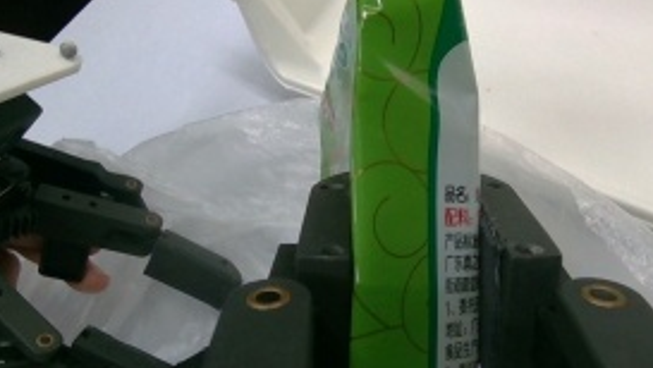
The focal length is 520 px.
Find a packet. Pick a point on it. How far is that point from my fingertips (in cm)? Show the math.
Where the fingertips would meet: at (418, 230), depth ≈ 11.2 cm
Packet: at (400, 120), depth ≈ 7.7 cm
Forward = object depth - fingertip depth = 7.7 - 11.2 = -3.5 cm
Right of the fingertips ≈ -0.5 cm
Down from the fingertips ≈ -1.8 cm
Total distance = √(forward² + right² + down²) = √((-3.5)² + (-0.5)² + (-1.8)²) = 4.0 cm
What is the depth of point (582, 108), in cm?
23.8
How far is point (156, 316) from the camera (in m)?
0.26
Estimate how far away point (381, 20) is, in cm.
7.6
